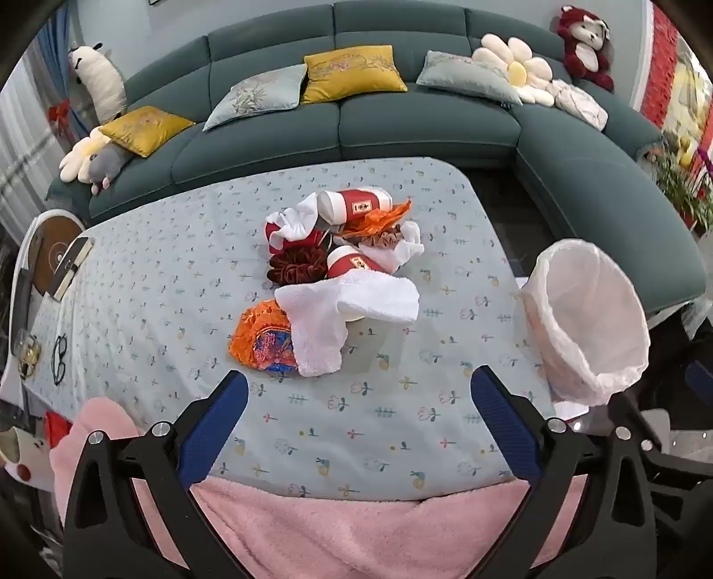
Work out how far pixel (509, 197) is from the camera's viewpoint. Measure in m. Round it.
1.09 metres

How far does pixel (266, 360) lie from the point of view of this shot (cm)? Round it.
30 centimetres

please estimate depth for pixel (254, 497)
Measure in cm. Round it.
20 centimetres

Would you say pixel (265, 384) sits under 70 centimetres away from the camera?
Yes

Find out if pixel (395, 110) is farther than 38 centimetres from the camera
Yes

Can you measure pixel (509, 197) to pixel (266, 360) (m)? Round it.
1.25 metres

